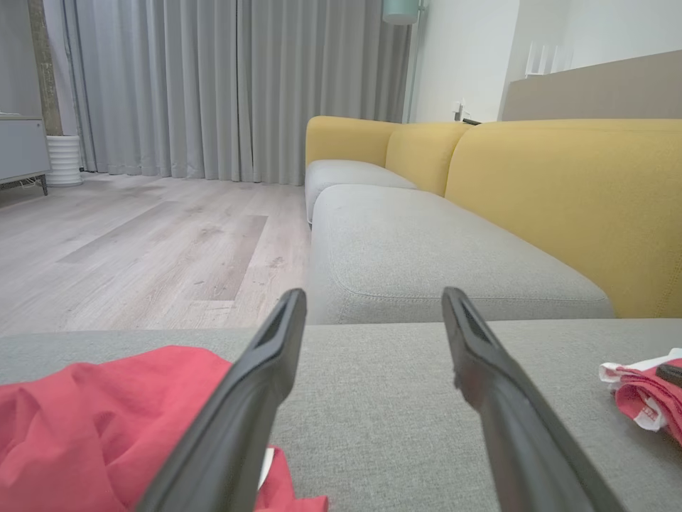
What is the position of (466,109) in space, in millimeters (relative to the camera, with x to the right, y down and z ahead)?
(751, -874, 2050)

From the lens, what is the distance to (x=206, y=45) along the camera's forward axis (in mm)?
3101

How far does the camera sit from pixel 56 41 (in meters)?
2.876

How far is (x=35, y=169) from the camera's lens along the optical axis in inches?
87.61

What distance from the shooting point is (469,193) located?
1360mm

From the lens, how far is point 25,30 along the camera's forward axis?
249.0cm

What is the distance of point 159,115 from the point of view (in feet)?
10.575

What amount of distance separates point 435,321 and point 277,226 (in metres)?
1.634

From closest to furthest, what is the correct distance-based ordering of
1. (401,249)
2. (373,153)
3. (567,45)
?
(401,249)
(567,45)
(373,153)

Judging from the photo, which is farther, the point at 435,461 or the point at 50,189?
the point at 50,189

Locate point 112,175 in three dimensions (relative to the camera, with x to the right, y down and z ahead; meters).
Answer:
(-2.014, -0.711, 3.245)

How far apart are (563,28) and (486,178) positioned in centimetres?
103.7

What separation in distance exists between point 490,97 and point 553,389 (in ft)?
6.188

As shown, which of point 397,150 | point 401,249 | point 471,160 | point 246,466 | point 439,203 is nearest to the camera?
point 246,466

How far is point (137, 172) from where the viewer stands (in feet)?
10.997

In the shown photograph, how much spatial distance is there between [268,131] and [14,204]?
1.954m

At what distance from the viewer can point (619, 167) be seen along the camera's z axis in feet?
2.266

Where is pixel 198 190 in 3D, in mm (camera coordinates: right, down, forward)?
(-1112, -508, 2857)

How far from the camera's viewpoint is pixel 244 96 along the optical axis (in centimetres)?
325.6

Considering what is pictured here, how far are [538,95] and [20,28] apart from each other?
10.846 ft

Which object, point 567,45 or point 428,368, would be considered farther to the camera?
point 567,45

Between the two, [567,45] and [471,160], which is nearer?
[471,160]

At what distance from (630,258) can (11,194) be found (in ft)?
10.465
